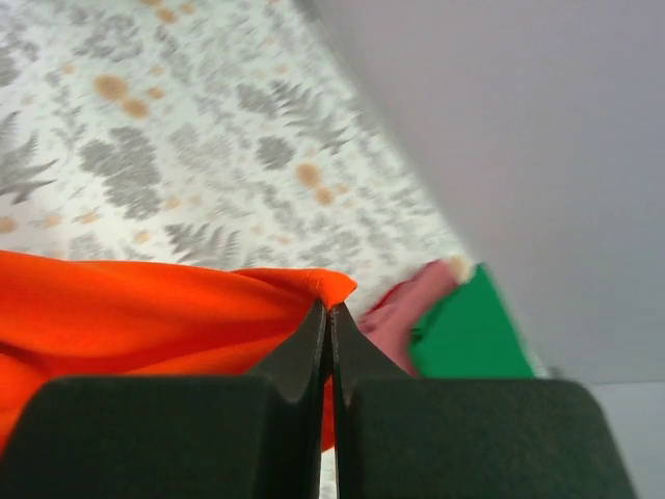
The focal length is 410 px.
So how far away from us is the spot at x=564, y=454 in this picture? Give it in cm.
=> About 3.0 centimetres.
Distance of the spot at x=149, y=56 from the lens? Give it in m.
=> About 0.553 metres.
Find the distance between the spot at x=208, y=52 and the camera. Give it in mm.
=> About 593 millimetres.
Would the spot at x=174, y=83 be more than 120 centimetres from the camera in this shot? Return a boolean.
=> False
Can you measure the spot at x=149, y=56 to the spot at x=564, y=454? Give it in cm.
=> About 65.4 centimetres.
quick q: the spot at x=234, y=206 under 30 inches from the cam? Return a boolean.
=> True
